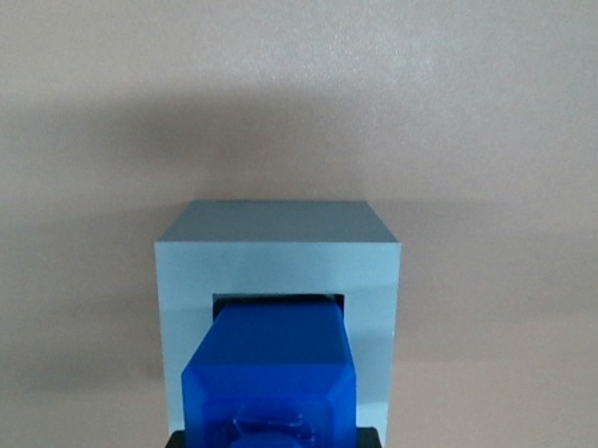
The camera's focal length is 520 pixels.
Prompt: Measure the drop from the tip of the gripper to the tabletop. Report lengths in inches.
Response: 5.1

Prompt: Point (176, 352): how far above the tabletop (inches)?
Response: 3.0

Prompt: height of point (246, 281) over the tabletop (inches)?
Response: 3.0

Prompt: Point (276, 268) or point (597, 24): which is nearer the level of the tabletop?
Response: point (597, 24)

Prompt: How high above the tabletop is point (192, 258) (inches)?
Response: 3.0

